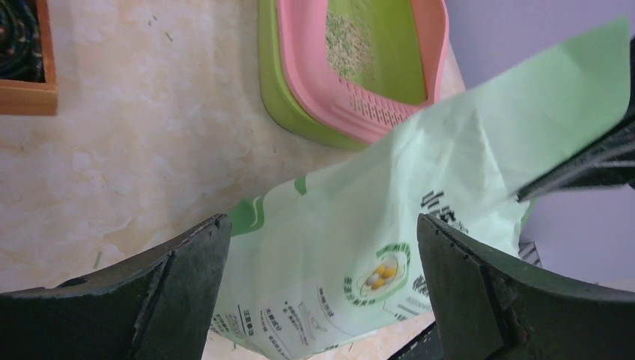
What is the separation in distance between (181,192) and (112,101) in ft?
0.36

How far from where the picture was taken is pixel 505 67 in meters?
0.80

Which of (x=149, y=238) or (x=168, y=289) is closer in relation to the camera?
(x=168, y=289)

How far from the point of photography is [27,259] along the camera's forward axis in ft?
0.81

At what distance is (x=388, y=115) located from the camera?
1.370ft

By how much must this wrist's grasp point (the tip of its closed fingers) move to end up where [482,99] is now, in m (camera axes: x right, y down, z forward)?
(0.082, -0.060, 0.015)

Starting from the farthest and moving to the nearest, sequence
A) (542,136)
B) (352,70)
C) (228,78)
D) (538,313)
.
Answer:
1. (352,70)
2. (228,78)
3. (542,136)
4. (538,313)

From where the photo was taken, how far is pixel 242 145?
1.269 feet

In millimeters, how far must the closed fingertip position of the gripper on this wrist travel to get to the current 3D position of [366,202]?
62

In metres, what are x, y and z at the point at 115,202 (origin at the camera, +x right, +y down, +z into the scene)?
(-0.189, 0.021, 0.292)

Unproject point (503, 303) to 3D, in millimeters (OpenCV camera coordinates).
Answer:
(44, 30, 78)

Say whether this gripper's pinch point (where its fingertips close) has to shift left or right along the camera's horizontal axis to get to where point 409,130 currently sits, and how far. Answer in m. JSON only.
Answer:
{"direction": "right", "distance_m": 0.050}

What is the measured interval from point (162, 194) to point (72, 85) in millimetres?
126

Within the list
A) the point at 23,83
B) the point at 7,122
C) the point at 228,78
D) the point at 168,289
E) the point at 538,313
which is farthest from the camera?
the point at 228,78

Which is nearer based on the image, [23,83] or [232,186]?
[23,83]

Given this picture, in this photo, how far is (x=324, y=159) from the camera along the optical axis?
461 mm

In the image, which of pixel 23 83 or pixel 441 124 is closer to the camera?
pixel 441 124

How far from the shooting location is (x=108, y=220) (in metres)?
0.29

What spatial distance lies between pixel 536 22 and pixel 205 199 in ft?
2.71

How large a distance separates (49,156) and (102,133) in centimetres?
4.5

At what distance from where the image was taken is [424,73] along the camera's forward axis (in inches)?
20.63

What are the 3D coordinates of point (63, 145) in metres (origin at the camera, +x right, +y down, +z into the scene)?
(-0.226, -0.030, 0.279)

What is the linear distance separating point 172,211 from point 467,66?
2.755 feet

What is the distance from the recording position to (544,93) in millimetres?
157

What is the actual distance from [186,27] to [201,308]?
0.37m

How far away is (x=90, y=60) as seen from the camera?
1.009 feet

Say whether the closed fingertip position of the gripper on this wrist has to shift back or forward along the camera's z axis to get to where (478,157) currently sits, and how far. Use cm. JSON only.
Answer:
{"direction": "forward", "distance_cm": 2.0}
